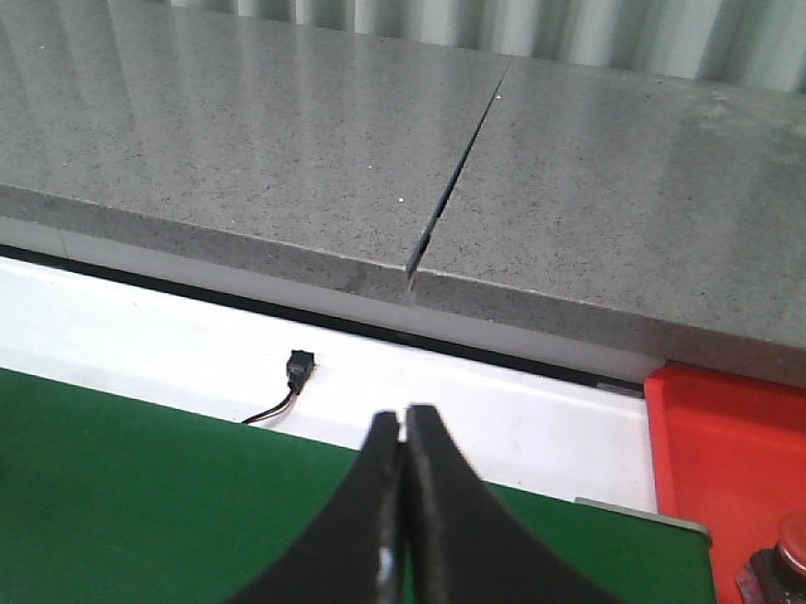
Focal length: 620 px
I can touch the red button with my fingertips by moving 8.9 inches to the right, 7.4 inches down and 7.8 inches forward.
